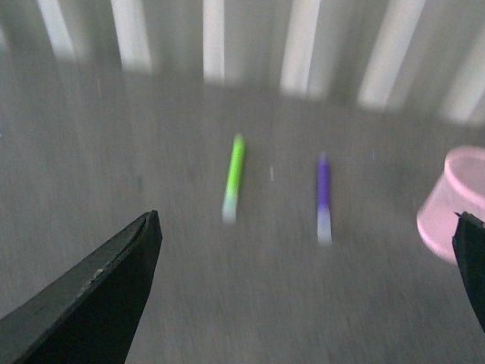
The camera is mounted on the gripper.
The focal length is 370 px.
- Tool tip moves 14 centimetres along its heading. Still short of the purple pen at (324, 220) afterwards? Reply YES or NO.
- YES
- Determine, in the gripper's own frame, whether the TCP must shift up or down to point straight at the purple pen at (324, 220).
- To aim directly at the purple pen at (324, 220), the end effector must shift, in its own frame, down.
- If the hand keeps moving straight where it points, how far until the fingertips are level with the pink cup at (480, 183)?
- About 26.3 centimetres.
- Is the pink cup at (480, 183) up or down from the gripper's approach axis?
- For pointing at the pink cup at (480, 183), the required vertical shift in the gripper frame is down.
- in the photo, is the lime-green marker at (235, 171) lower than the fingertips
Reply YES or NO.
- NO.
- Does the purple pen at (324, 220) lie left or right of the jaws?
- Right, no doubt.
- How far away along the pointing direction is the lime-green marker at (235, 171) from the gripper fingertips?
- Roughly 31.9 centimetres ahead of the tips.
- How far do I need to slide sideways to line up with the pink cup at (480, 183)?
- Best guess: 23.4 centimetres to the right.
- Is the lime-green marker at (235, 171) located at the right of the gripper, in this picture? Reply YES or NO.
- NO
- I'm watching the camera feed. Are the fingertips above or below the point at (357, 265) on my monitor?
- In the image, the fingertips are above the point at (357, 265).
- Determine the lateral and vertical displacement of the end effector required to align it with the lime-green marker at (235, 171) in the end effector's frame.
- You'd move 5.4 centimetres to the left and 19.1 centimetres down.
